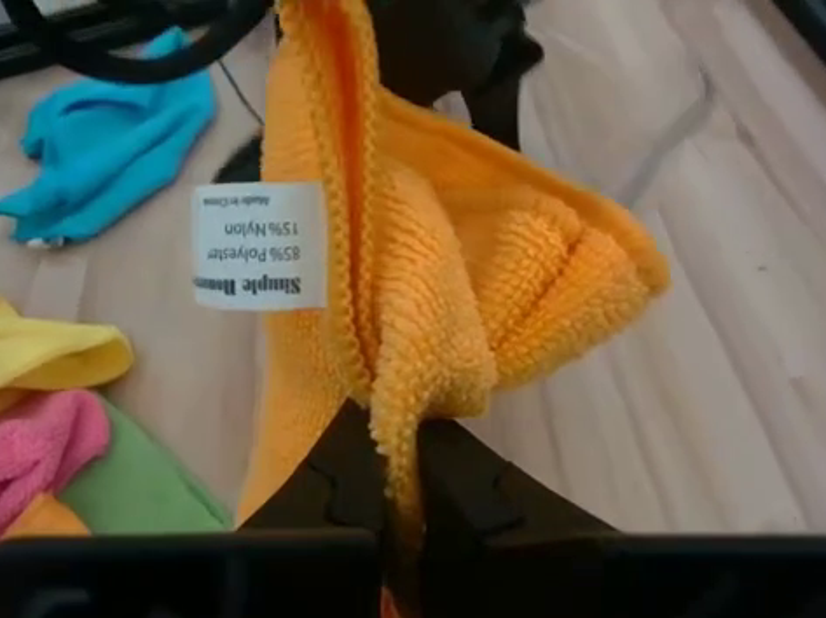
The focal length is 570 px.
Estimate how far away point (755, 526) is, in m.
0.24
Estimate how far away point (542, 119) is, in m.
0.40
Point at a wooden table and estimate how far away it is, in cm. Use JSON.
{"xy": [734, 351], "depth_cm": 28.6}
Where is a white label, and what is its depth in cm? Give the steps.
Position in the image: (259, 247)
Endpoints: (260, 182), (260, 309)
Apparent size = 309 - 182 = 127 px
Real size ≈ 2.1 cm
Depth = focal length · real size / apparent size = 570 · 2.1 / 127 = 9.4 cm
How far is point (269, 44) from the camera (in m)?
0.53
